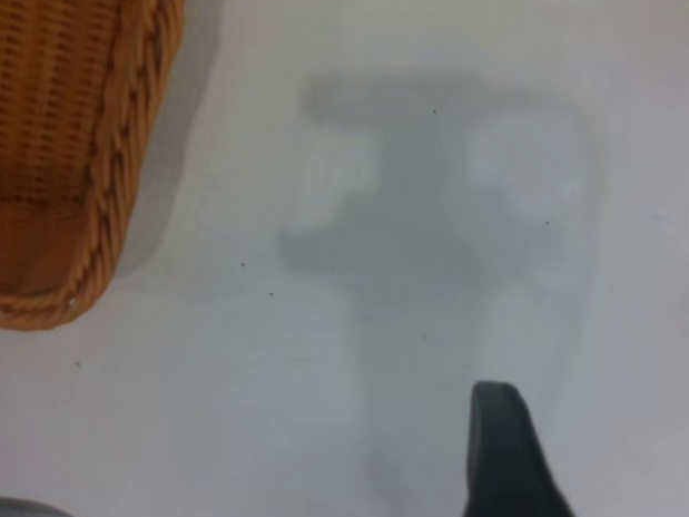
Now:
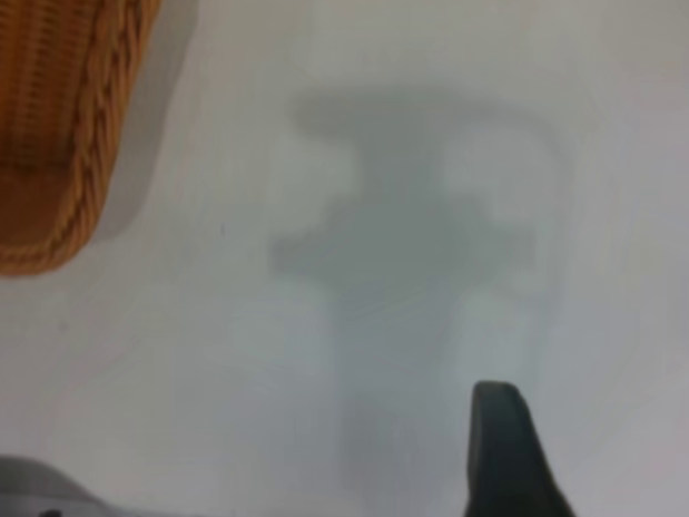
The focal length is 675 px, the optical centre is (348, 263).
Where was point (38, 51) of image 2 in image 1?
[52, 80]
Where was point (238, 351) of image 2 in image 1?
[262, 390]
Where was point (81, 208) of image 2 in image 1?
[97, 257]
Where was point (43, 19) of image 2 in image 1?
[57, 45]
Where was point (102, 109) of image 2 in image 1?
[120, 151]
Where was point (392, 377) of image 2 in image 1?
[423, 417]
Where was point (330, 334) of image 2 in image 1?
[358, 373]
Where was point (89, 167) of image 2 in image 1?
[106, 213]
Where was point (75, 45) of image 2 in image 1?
[91, 72]
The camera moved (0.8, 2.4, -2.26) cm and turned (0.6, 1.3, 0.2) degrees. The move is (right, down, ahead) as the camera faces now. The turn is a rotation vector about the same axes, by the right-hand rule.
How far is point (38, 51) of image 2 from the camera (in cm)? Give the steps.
Same point in image 1: (52, 80)
Lens distortion: small
With the camera's turn undone = (52, 80) rotated by (-0.6, -1.3, -0.2) degrees = (34, 87)
Shift in y = 87 - 51 = 36 px
Pixels from centre = 87 - 263 = -176 px
Depth = (focal length * move down - pixels from centre * move ahead) / shift = (675 * 2.4 - (-176) * (-2.26)) / 36 = (1620 - 397.76) / 36 = 1222.24 / 36 = 34.0 cm
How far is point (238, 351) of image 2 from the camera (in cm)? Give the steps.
Same point in image 1: (262, 390)
Lens distortion: small
With the camera's turn undone = (262, 390) rotated by (-0.6, -1.3, -0.2) degrees = (247, 398)
Shift in y = 398 - 351 = 47 px
Pixels from centre = 398 - 263 = 135 px
Depth = (focal length * move down - pixels from centre * move ahead) / shift = (675 * 2.4 - 135 * (-2.26)) / 47 = (1620 - (-305.1)) / 47 = 1925.1 / 47 = 41.0 cm
